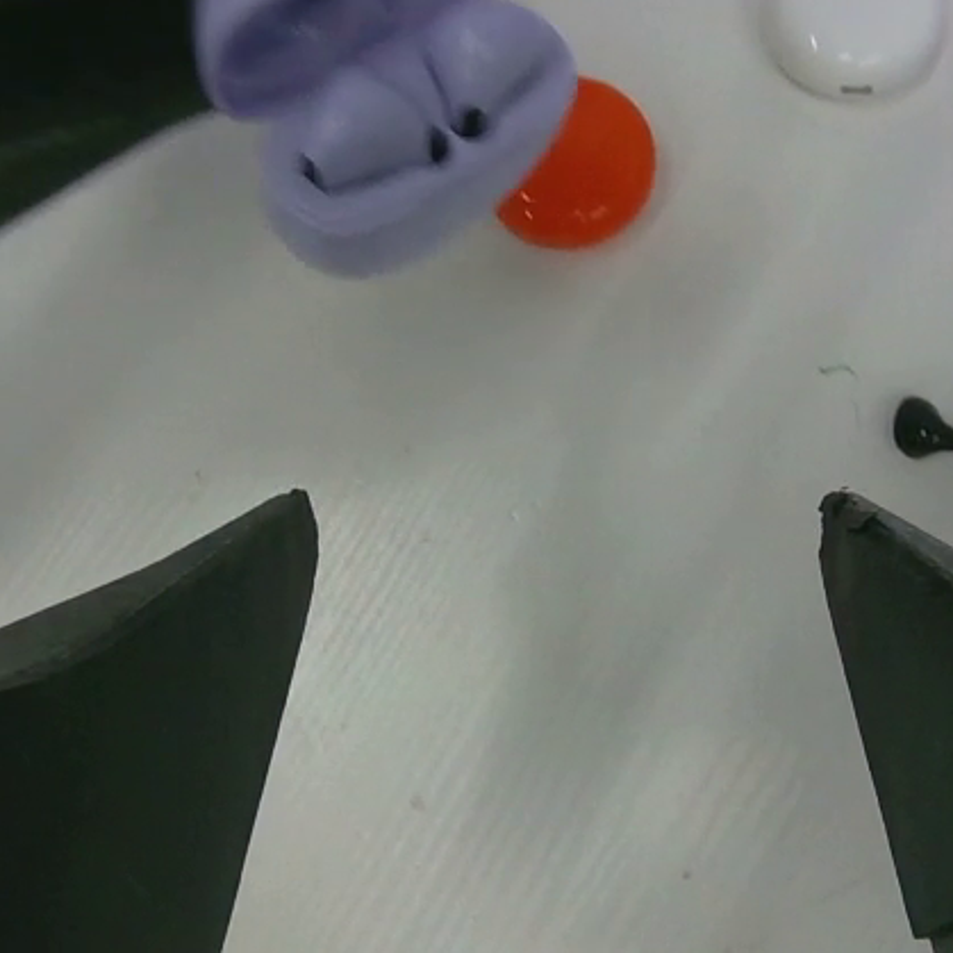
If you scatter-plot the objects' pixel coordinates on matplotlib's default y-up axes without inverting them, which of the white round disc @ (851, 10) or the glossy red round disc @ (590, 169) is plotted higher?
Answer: The glossy red round disc.
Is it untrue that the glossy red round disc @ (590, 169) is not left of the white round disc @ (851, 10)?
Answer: Yes.
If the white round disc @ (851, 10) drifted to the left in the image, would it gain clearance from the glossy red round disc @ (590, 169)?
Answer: No.
